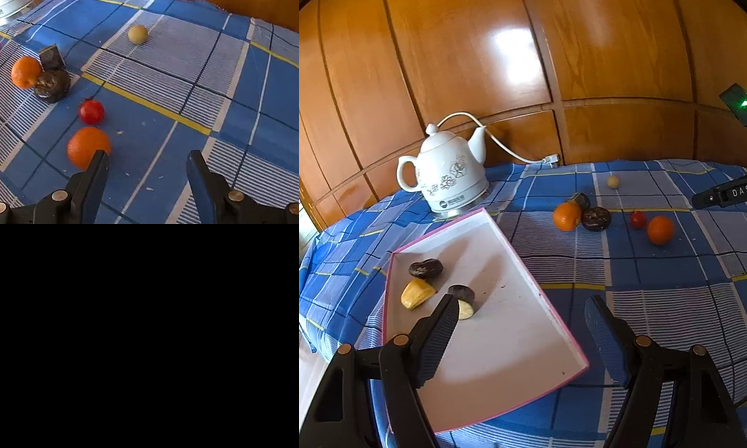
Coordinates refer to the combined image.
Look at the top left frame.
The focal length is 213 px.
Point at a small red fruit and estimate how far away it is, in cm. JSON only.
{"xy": [91, 112], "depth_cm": 20.2}
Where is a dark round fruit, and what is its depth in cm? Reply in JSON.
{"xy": [53, 86], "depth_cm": 21.8}
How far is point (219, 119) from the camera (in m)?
0.210
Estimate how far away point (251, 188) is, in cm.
16.7
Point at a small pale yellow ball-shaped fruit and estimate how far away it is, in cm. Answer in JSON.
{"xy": [138, 34], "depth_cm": 26.9}
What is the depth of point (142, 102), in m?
0.227
